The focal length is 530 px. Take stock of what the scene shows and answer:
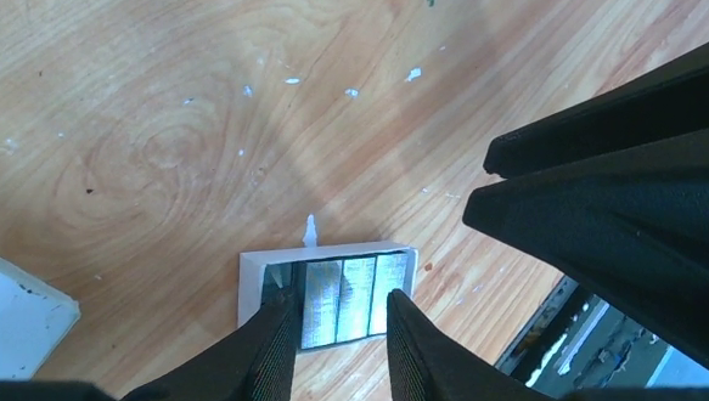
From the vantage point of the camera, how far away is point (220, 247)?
0.469ft

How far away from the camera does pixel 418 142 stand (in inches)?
7.21

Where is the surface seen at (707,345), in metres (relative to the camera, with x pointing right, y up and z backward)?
(0.088, -0.036, -0.130)

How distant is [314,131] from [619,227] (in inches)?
3.37

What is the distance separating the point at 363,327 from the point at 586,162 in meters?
0.080

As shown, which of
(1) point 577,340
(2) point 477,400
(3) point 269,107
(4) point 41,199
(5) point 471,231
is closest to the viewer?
(2) point 477,400

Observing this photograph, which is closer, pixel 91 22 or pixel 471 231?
pixel 91 22

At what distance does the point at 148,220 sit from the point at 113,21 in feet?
0.153

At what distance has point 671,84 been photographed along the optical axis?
13.4 centimetres

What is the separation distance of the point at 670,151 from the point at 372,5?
9.1cm

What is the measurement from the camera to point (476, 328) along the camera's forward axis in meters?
0.223

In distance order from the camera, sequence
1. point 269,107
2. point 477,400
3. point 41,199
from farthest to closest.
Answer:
1. point 269,107
2. point 41,199
3. point 477,400

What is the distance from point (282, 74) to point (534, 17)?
0.380 ft

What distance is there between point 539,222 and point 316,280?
6.3 cm

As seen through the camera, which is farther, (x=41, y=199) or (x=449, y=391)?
(x=41, y=199)

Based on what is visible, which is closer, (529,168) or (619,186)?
(619,186)

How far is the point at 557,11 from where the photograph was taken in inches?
8.61

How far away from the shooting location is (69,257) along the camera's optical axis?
119 mm

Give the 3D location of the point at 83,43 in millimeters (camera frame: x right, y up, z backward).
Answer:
(-59, 34, -114)

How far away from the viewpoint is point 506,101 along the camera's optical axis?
8.20 inches

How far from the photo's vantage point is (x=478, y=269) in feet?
0.711

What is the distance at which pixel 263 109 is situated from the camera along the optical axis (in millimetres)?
144

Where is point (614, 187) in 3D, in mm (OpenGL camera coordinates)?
(61, 3, -124)
